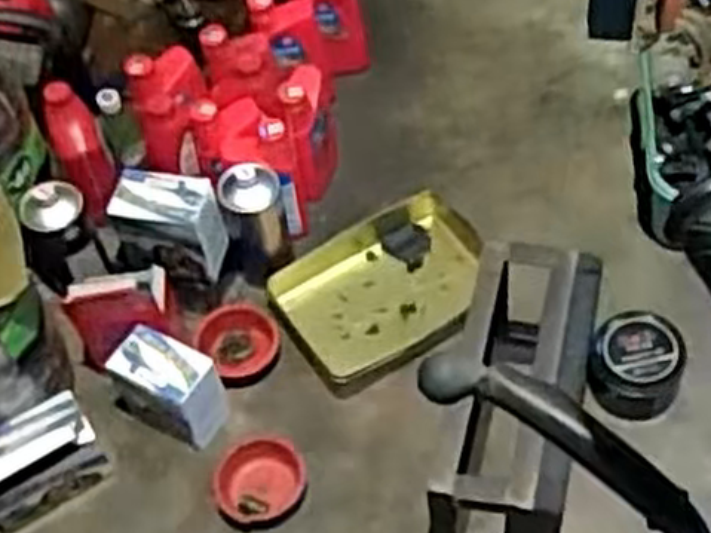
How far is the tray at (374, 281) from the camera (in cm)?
164.3
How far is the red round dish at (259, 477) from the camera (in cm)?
149.0
